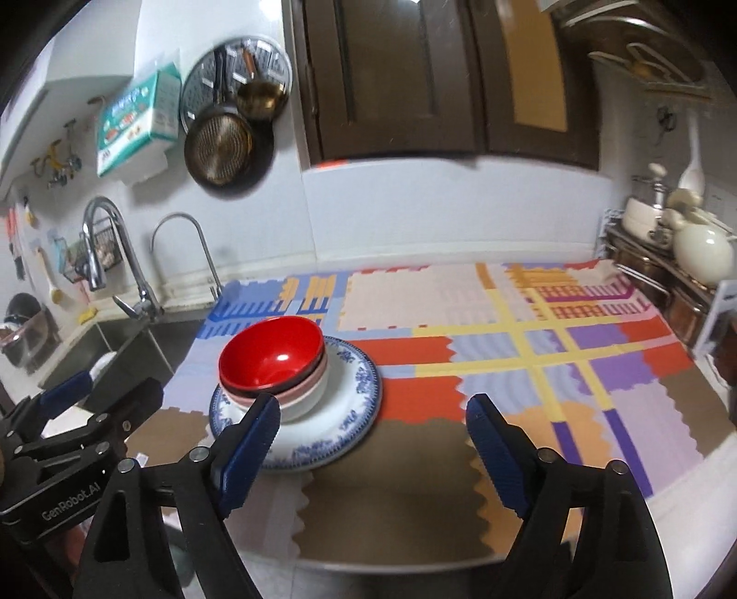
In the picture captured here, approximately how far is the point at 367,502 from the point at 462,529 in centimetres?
9.0

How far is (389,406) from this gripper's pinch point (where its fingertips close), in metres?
0.199

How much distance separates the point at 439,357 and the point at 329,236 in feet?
1.174

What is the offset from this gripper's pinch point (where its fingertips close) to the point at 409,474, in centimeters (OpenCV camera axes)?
(3.4, 11.4, 11.2)

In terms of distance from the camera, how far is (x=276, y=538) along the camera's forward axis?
0.619 ft

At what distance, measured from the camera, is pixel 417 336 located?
41.9 centimetres

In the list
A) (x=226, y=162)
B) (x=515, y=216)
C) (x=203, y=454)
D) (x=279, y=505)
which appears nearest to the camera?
(x=203, y=454)

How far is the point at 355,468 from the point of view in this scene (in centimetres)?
25.2

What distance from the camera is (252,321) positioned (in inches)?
19.64

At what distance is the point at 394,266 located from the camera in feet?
1.954

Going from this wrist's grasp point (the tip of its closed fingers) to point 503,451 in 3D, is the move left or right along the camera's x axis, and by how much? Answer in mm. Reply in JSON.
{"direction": "right", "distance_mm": 40}

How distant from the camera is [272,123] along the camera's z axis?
1.431 ft

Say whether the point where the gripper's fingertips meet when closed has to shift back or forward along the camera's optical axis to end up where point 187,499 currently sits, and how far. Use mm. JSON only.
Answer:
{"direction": "back", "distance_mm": 79}

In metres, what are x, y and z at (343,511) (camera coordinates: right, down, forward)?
(-0.027, 0.176, 0.214)

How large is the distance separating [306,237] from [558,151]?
634mm

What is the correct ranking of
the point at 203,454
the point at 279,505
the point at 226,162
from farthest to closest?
the point at 226,162 → the point at 279,505 → the point at 203,454

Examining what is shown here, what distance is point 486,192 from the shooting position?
0.510 metres

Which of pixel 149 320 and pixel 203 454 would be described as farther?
pixel 149 320

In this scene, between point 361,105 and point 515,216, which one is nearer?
point 361,105

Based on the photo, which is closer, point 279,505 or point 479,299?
point 279,505

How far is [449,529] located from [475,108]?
0.701 metres

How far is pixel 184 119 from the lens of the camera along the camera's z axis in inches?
16.11

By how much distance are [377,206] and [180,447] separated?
0.537 m

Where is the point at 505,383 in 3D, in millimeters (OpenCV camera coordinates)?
(166, 83, 320)

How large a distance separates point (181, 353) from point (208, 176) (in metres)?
0.361

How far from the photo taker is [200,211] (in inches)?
21.33

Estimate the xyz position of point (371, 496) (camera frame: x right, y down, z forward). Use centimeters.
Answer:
(-0.1, 16.6, 22.6)
